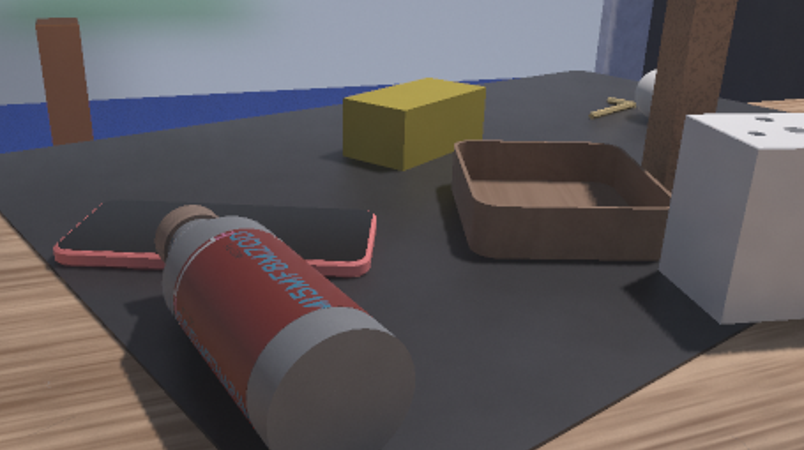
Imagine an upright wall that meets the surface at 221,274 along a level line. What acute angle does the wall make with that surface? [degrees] 55
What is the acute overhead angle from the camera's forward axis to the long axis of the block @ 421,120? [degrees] 35
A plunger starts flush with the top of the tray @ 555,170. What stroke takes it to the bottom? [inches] 1
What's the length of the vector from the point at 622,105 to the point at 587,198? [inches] 10
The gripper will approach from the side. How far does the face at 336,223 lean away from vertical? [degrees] 90
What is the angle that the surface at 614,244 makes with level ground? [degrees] 90
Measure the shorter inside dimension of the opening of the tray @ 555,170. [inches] 4
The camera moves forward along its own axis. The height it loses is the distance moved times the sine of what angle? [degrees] 22
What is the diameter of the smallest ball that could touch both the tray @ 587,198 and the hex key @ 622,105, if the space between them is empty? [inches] 7
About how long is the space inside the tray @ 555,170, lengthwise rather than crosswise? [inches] 5
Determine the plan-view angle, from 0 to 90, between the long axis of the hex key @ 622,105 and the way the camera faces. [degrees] 44
